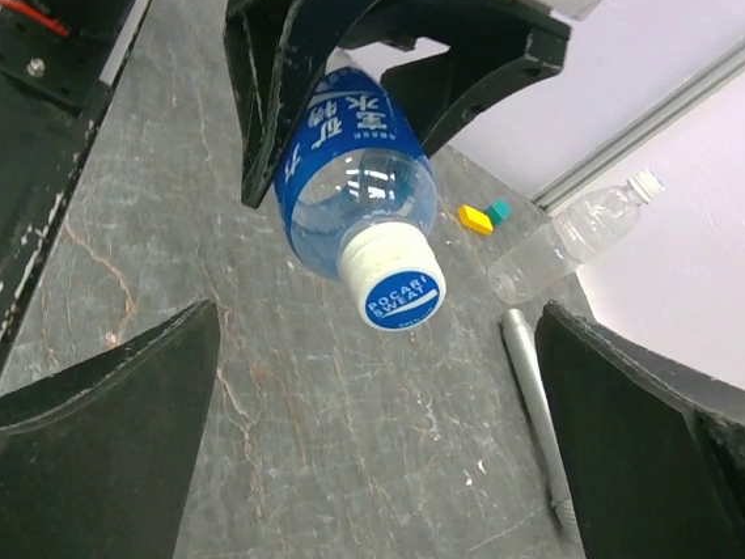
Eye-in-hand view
the bottle at pixel x=592, y=224 width (real) ... 58mm
the white cap at pixel x=392, y=276 distance from viewpoint ... 170mm
the white cap at pixel x=392, y=276 measured width ... 28mm
estimated 3D distance, the bottle at pixel x=592, y=224 to the white cap at pixel x=392, y=276 ... 477mm
longest extent of the bottle at pixel x=592, y=224 ... 210mm
